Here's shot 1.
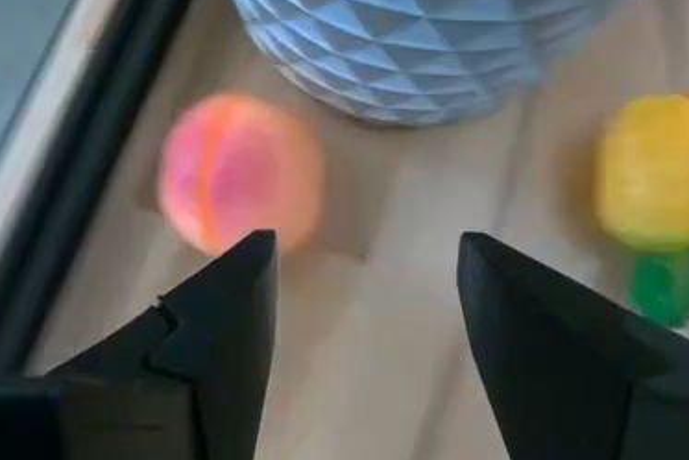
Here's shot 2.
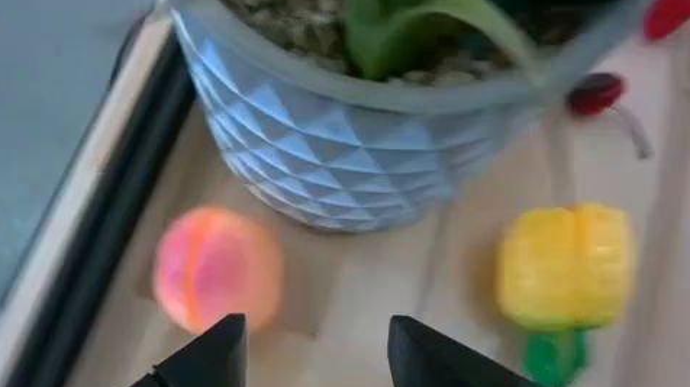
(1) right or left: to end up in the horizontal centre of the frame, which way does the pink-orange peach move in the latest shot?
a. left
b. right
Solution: b. right
